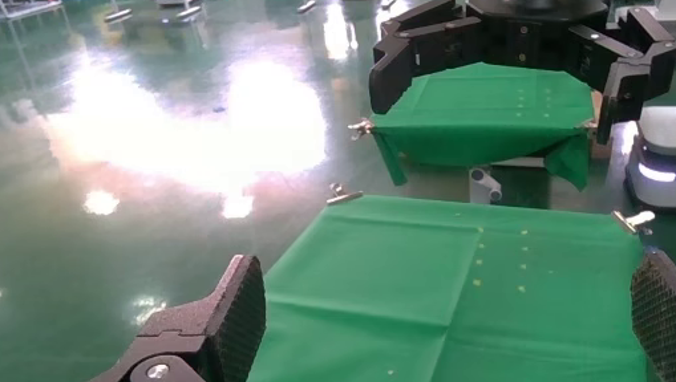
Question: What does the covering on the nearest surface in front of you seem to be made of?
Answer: It seems to be made of fabric.

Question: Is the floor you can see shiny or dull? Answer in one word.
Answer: Shiny

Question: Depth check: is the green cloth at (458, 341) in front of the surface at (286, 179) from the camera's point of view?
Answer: Yes.

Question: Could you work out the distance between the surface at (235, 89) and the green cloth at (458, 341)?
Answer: About 3.11m.

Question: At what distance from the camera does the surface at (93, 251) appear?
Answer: About 2.21m.

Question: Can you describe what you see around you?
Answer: I see two surfaces covered in green cloth held on with metal clips, one close to me and one further back. Dark gripper parts show at the lower edges, and another black robotic gripper reaches in from the top right. The floor is shiny and reflects bright light.

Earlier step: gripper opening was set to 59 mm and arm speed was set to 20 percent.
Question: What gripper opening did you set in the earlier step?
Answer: The gripper opening was set to 59 mm.

